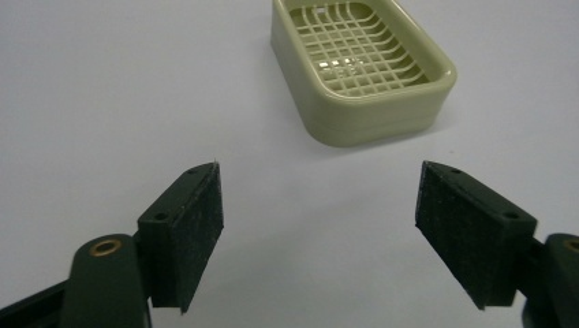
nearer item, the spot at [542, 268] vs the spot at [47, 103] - the spot at [542, 268]
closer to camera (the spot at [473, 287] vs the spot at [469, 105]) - the spot at [473, 287]
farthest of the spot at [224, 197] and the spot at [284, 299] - the spot at [224, 197]
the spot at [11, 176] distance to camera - 15.2 cm
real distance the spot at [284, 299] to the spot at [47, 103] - 18.4 cm
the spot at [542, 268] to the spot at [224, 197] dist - 12.3 cm
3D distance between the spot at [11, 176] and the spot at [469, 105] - 26.9 cm
